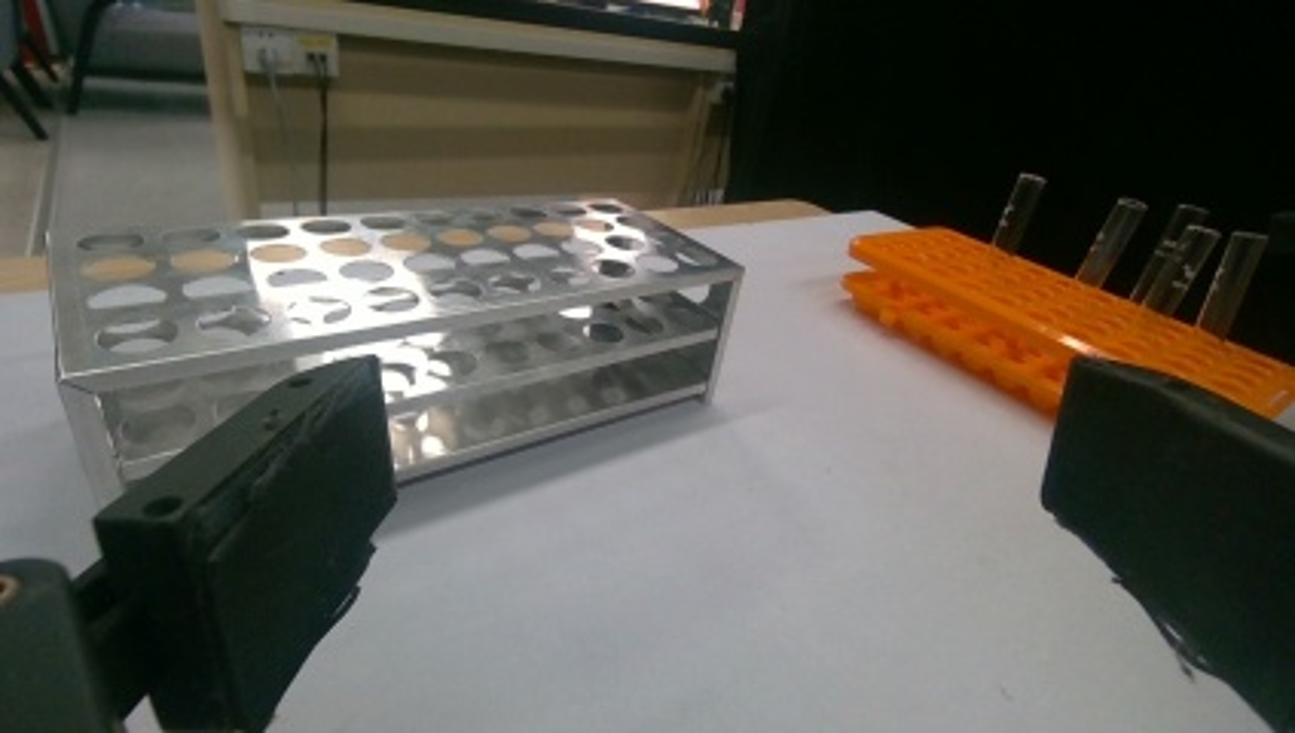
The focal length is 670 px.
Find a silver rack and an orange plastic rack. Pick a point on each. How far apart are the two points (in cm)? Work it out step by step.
Silver rack: at (477, 306), depth ~ 22.9 cm
Orange plastic rack: at (1000, 313), depth ~ 38.6 cm
Gap in the image plane ~ 26.5 cm
Depth gap = 38.6 - 22.9 = 15.7 cm
Total distance = sqrt(gap in the image plane**2 + depth gap**2) = sqrt(26.5**2 + 15.7**2) = 30.8 cm
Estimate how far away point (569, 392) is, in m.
0.281
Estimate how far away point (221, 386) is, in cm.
20.3
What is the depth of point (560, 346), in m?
0.269
